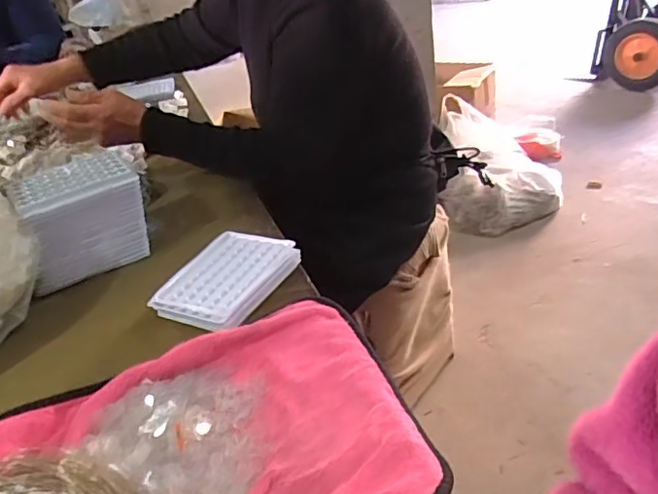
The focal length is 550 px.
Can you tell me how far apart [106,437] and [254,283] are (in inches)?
7.37

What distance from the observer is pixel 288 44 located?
0.812 meters

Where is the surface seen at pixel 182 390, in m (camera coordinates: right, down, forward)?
(-0.121, 0.120, 0.468)

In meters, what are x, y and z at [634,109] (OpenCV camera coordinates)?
(1.317, -0.594, 2.278)

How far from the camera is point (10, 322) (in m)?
0.598

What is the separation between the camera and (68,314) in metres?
0.648

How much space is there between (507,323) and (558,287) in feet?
0.683

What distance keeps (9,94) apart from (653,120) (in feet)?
7.353

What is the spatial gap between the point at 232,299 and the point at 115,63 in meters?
0.765

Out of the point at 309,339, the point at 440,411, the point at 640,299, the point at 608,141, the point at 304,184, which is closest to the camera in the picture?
the point at 309,339

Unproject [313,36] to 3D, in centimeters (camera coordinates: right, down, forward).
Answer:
(-2.1, -30.6, 80.2)

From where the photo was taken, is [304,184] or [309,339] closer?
[309,339]

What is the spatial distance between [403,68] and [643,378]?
0.720 metres

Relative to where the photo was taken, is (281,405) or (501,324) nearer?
(281,405)

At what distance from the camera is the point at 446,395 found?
4.266ft

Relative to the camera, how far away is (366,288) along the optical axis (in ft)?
3.230

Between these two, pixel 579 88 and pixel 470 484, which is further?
pixel 579 88

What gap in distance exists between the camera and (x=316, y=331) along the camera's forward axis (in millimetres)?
507

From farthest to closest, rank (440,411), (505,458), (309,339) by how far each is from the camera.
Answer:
(440,411)
(505,458)
(309,339)

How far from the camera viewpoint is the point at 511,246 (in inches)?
66.74

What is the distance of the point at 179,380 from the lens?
18.91 inches

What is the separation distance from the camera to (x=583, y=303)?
4.750 feet

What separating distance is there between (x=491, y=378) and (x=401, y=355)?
0.976 feet
